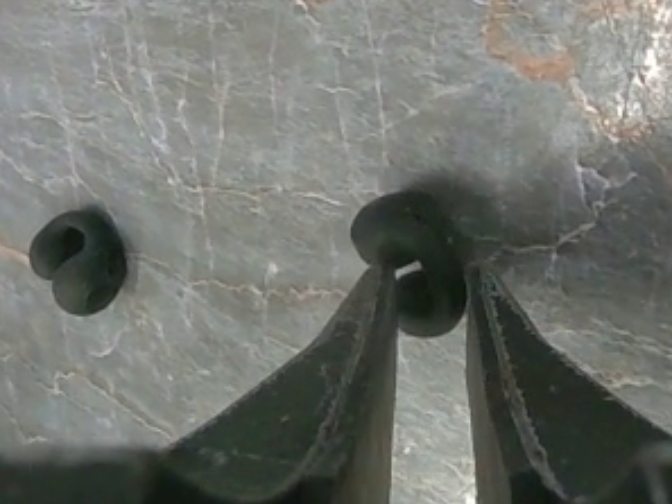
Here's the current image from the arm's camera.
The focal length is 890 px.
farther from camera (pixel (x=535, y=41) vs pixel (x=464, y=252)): pixel (x=464, y=252)
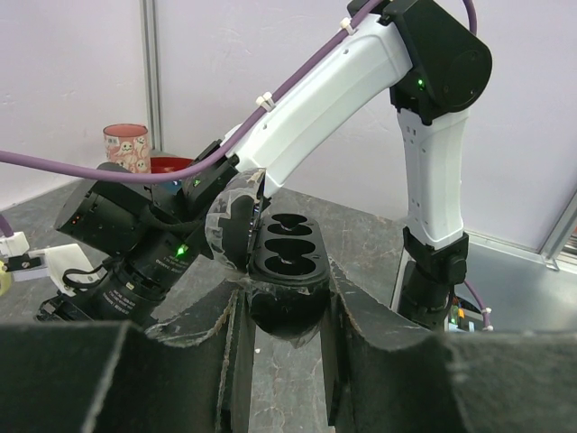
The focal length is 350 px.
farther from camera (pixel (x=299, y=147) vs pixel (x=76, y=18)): pixel (x=76, y=18)
